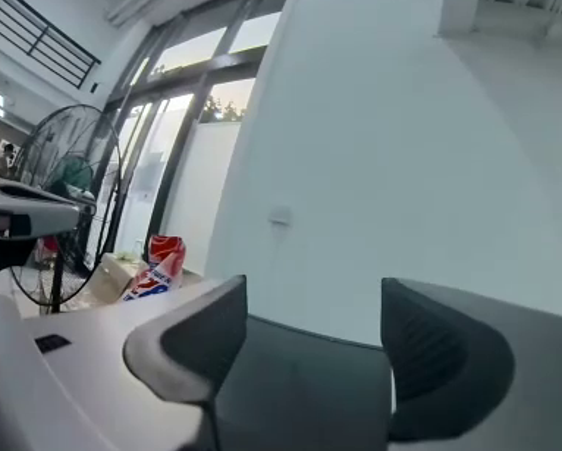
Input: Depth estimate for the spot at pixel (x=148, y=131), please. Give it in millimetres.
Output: 2350 millimetres
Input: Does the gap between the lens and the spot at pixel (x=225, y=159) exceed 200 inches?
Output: nope
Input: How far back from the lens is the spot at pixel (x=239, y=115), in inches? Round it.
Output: 70 inches
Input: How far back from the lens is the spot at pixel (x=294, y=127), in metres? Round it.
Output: 1.13 metres
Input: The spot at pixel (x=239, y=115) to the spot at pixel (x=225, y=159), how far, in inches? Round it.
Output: 17 inches
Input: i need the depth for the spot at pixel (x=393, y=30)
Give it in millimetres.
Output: 924 millimetres
